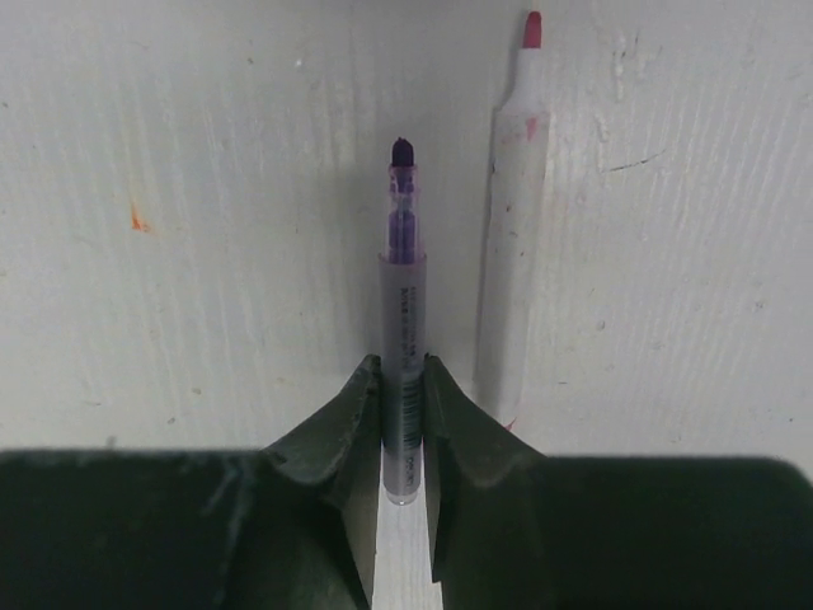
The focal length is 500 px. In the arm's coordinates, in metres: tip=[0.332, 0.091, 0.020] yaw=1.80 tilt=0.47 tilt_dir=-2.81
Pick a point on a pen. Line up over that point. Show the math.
Pen: pixel (402, 261)
Going straight down, the gripper lands at: (403, 367)
Error right in the picture ≈ 0.001 m
Error up in the picture ≈ 0.039 m
Picture right, in the arm's axes = (cos(yaw), sin(yaw)) = (cos(1.80), sin(1.80)) = (-0.227, 0.974)
Picture up, in the arm's axes = (-sin(yaw), cos(yaw)) = (-0.974, -0.227)
Move = error right * picture right + error up * picture up = 0.001 * (-0.227, 0.974) + 0.039 * (-0.974, -0.227) = (-0.038, -0.008) m
New position = tip + move = (0.332, 0.091) + (-0.038, -0.008) = (0.294, 0.083) m
Distance to move = sqrt((-0.038)^2 + (-0.008)^2) = 0.039 m
Lined up before moving (within 0.02 m)? 0.039 >= 0.02, so no
